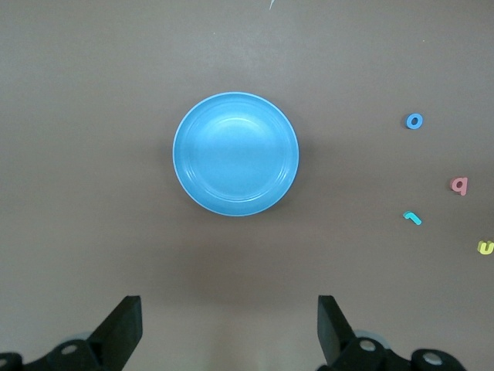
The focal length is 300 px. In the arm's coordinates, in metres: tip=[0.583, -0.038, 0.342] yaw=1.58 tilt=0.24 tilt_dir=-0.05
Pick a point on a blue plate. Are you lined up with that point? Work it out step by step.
Blue plate: at (235, 147)
Spot straight below the gripper: (245, 158)
Error right in the picture ≈ -0.016 m
Error up in the picture ≈ 0.019 m
Picture right, in the arm's axes = (cos(yaw), sin(yaw)) = (cos(1.58), sin(1.58)) = (-0.009, 1.000)
Picture up, in the arm's axes = (-sin(yaw), cos(yaw)) = (-1.000, -0.009)
Move = error right × picture right + error up × picture up = -0.016 × (-0.009, 1.000) + 0.019 × (-1.000, -0.009) = (-0.019, -0.016) m
Target = tip + move = (0.583, -0.038) + (-0.019, -0.016) = (0.564, -0.054) m
Length of the move = √((-0.019)² + (-0.016)²) = 0.025 m
Lined up (within 0.02 m)? 0.025 ≥ 0.02, so no
